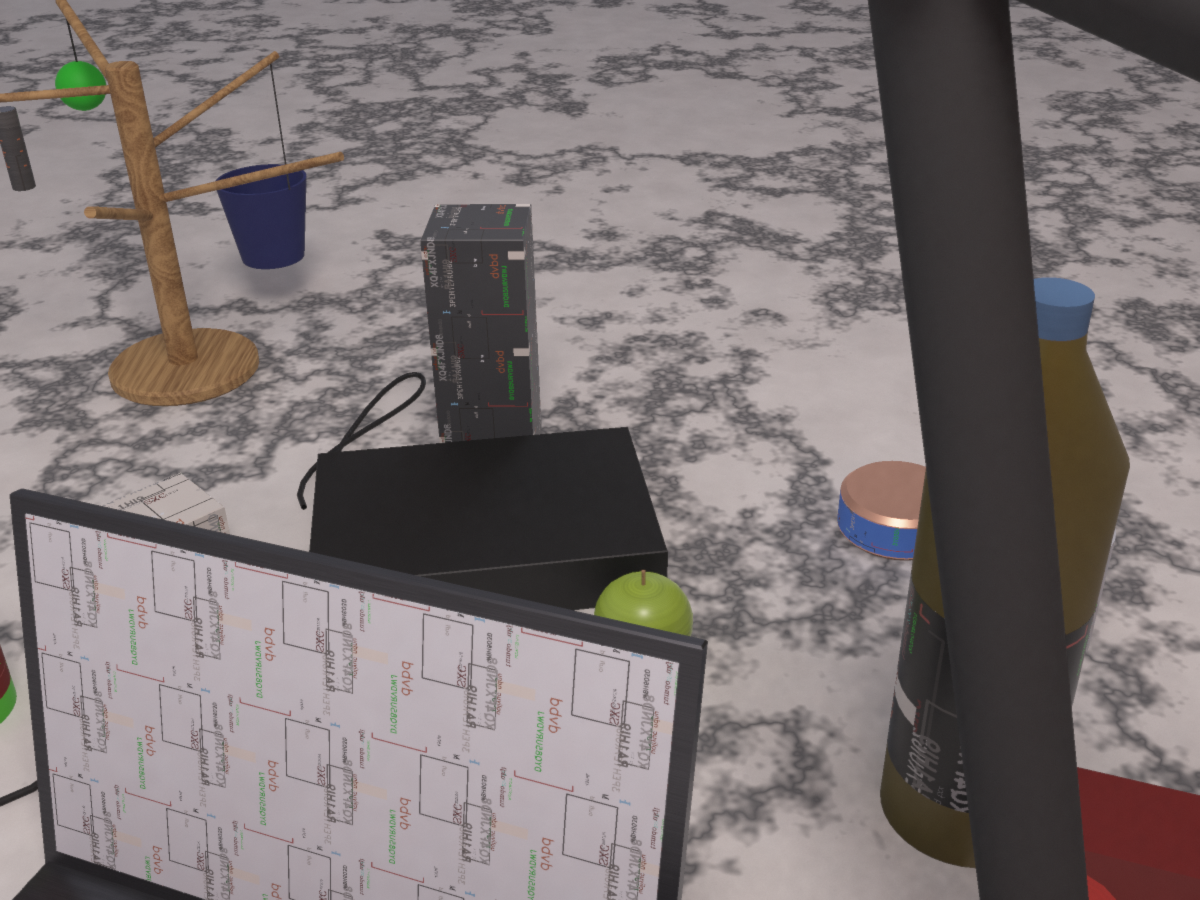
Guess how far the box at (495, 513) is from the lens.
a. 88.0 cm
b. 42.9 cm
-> a
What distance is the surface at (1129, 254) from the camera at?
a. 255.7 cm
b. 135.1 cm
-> b
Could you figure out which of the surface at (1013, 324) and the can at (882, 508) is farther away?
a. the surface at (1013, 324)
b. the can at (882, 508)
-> b
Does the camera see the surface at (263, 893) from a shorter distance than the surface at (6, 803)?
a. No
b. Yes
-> b
